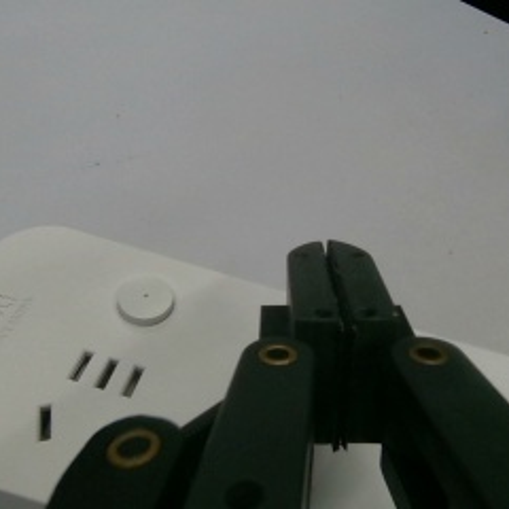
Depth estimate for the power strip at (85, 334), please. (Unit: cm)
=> 11.1 cm
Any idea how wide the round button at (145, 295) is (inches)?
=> 0.6 in
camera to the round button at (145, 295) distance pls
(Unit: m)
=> 0.120 m
